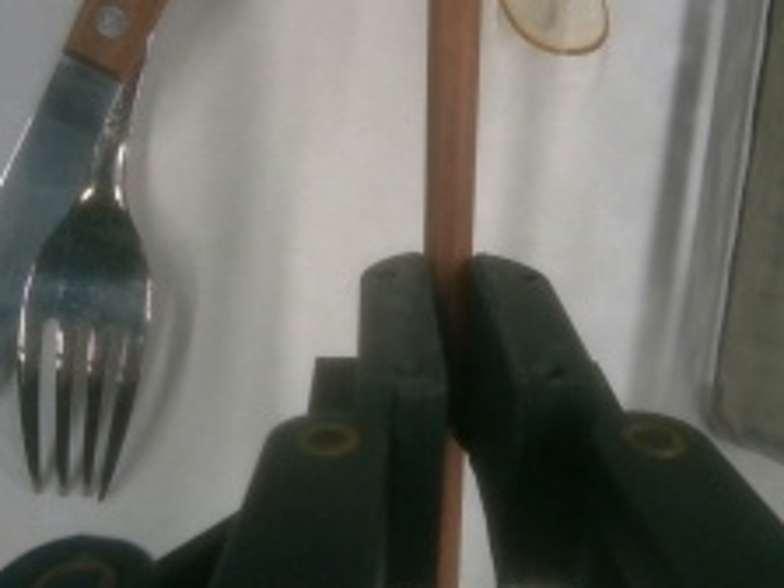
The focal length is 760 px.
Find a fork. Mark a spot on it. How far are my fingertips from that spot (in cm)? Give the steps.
Where the fingertips would meet: pixel (440, 311), depth ≈ 11.2 cm
Fork: pixel (85, 309), depth ≈ 15.1 cm
Forward = object depth - fingertip depth = 15.1 - 11.2 = 3.9 cm
Right of the fingertips ≈ -6.7 cm
Down from the fingertips ≈ 0.2 cm
Straight-line distance = √(forward² + right² + down²) = √(3.9² + (-6.7)² + 0.2²) = 7.8 cm
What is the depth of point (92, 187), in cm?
15.5
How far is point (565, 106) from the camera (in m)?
0.188
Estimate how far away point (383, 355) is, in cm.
7.8
